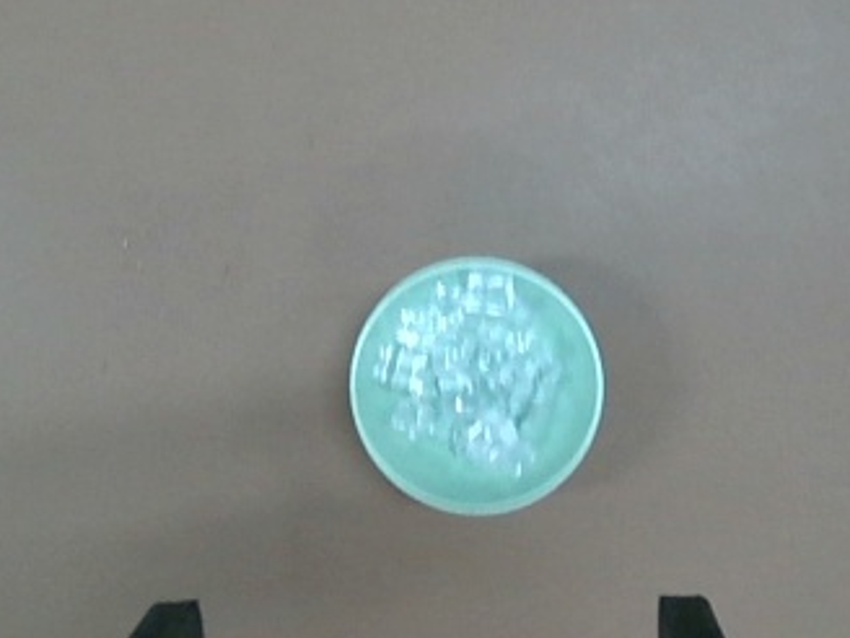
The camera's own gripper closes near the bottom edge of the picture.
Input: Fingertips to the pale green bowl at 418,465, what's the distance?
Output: Approximately 0.394 metres.
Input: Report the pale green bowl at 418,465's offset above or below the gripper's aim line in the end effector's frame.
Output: Down 0.093 metres.
